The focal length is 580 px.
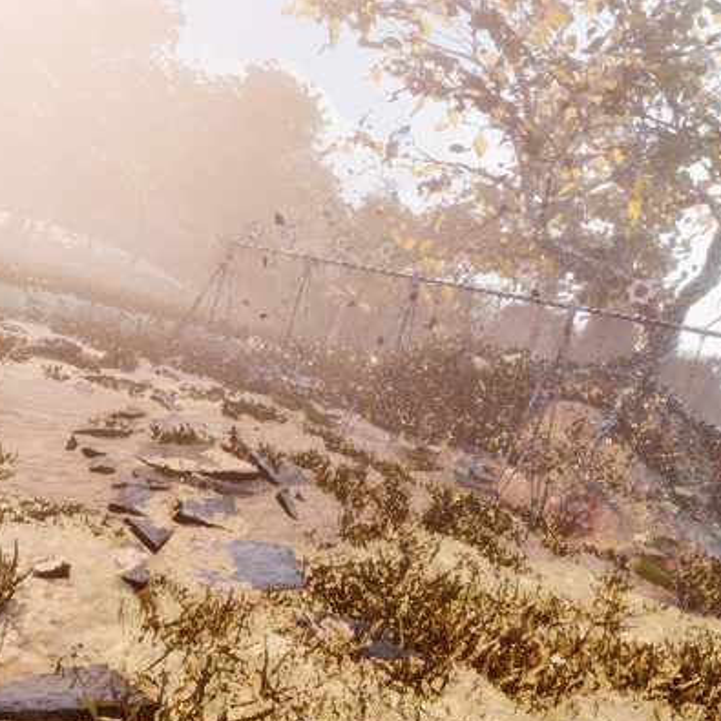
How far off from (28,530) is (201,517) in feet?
9.02

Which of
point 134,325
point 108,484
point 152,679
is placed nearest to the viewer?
point 152,679

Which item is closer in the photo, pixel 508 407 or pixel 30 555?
pixel 30 555

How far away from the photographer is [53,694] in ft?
15.3

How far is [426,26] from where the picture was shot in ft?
102

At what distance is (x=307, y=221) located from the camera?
66744mm

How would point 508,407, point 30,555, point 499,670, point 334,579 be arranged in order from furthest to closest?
1. point 508,407
2. point 334,579
3. point 30,555
4. point 499,670

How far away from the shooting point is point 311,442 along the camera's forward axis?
17.9 meters

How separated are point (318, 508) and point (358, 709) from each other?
6.68m

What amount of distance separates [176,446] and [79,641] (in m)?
7.98

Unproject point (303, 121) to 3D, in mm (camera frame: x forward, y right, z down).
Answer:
(65973, -6180, -26756)

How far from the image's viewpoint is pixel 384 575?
894 centimetres

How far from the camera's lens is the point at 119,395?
17.1 metres

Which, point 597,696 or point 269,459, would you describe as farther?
point 269,459

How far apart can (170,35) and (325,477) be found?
263ft

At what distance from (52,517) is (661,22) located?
3219 centimetres

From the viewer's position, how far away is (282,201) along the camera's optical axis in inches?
2628

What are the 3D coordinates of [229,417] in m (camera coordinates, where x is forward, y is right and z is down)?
(17.96, -3.96, 1.73)

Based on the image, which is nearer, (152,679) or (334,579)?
(152,679)

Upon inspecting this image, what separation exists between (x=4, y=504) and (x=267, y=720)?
548 centimetres

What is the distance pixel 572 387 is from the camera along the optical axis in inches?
1083

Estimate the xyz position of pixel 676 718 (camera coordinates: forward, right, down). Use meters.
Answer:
(6.25, 3.48, 3.93)

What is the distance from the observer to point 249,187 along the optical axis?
62721mm
